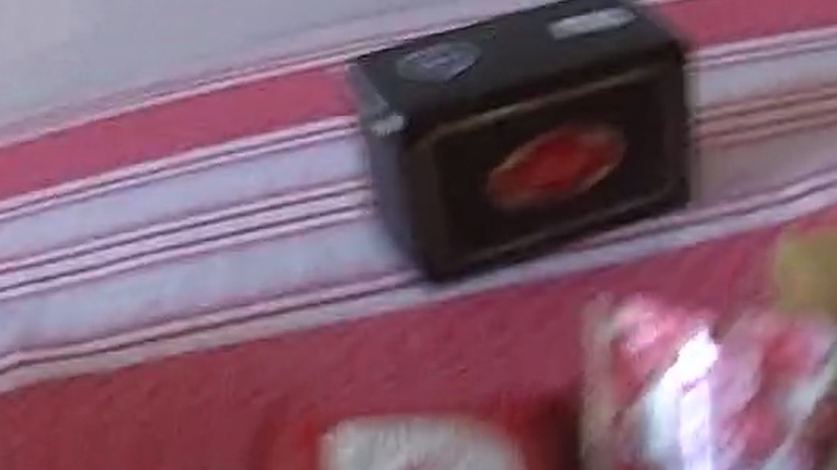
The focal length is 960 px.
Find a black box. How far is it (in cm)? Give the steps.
Pixel: (529, 132)
Edges: (499, 16), (565, 248)
Size in pixels = √((565 - 499)² + (248 - 16)²) = 241 px
True size ≈ 7.2 cm
Depth = focal length · true size / size in pixels = 960 · 7.2 / 241 = 28.7 cm
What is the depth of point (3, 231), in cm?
33.4
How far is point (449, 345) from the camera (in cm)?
26.2
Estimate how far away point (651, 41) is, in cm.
26.5
